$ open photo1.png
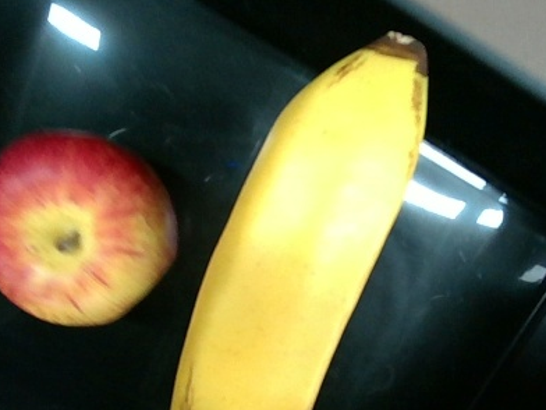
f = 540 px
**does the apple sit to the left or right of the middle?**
left

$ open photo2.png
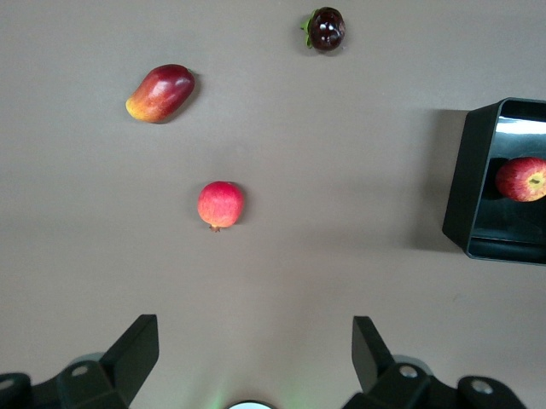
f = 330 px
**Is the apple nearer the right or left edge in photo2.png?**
right

